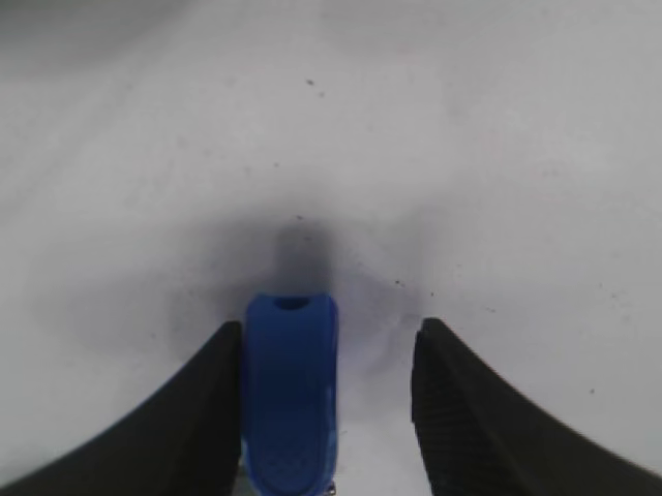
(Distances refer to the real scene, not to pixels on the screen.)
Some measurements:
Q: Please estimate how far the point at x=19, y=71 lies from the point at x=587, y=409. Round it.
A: Best guess: 6 in.
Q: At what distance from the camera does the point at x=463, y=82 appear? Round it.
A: I'd say 5 in.
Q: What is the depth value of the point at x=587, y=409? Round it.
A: I'd say 6 in.
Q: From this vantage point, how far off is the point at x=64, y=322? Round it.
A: Somewhere near 5 in.
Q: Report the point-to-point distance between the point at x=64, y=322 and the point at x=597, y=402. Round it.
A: They're about 6 in apart.
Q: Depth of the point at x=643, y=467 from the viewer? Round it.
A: Approximately 6 in.
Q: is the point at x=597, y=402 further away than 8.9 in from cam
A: No
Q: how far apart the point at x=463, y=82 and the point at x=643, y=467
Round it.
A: That's roughly 5 in.
